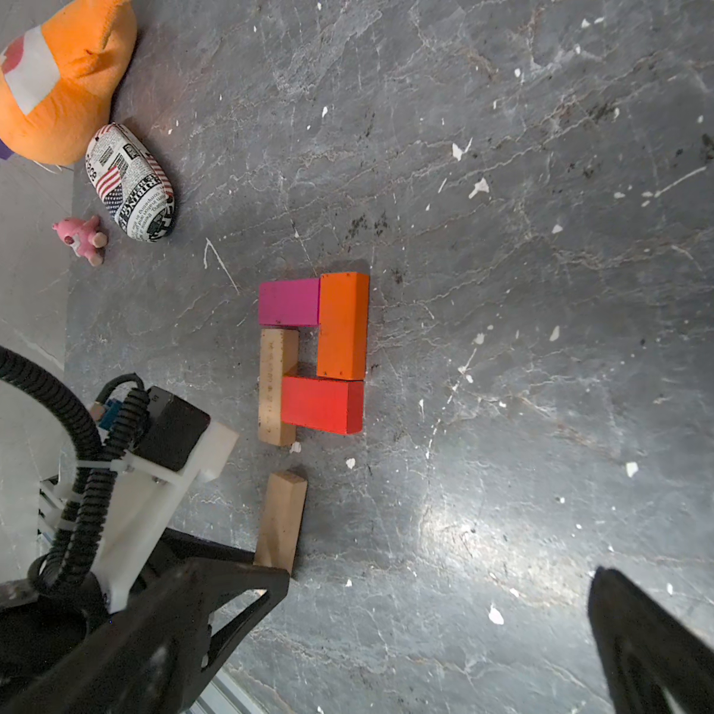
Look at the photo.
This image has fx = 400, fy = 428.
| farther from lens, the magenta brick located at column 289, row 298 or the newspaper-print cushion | The newspaper-print cushion |
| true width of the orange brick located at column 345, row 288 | 0.03 metres |
